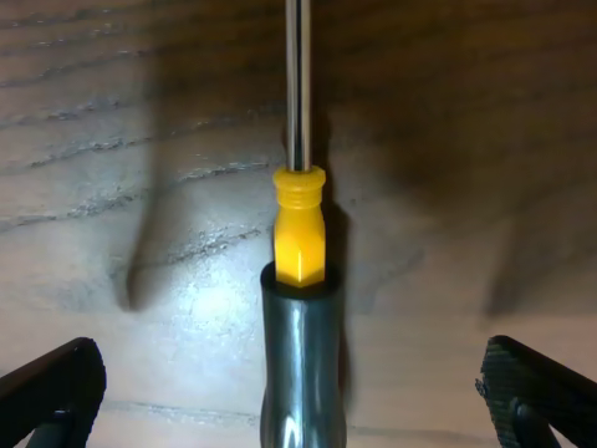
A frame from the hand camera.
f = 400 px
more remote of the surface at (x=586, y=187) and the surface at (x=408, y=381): surface at (x=408, y=381)
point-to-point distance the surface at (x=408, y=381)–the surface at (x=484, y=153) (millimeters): 67
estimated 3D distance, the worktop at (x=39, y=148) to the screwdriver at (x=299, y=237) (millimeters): 60
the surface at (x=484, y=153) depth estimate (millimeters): 86
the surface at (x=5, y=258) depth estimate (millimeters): 98
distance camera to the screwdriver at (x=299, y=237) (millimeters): 81
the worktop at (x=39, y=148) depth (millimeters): 85
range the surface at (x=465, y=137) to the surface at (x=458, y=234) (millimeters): 23
